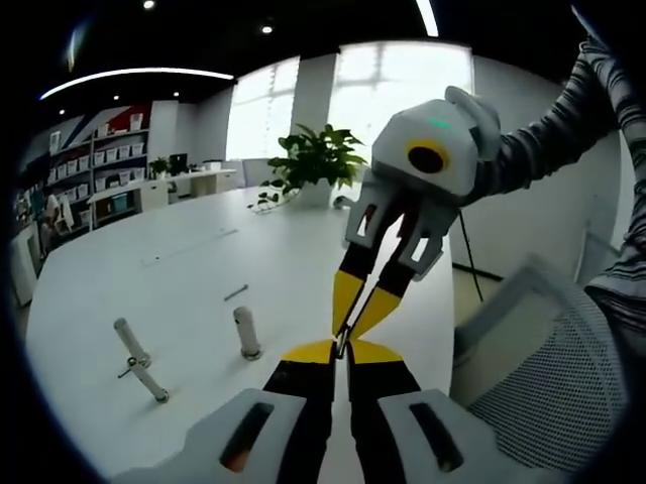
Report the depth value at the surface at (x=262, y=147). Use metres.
3.30 meters
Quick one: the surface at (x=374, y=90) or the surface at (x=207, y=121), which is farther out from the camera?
the surface at (x=207, y=121)
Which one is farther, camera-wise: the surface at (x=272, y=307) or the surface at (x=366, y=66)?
the surface at (x=366, y=66)
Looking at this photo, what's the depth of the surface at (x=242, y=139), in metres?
3.46 meters
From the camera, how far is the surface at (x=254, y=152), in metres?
3.41 meters
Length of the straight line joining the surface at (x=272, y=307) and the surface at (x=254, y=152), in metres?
3.84 meters
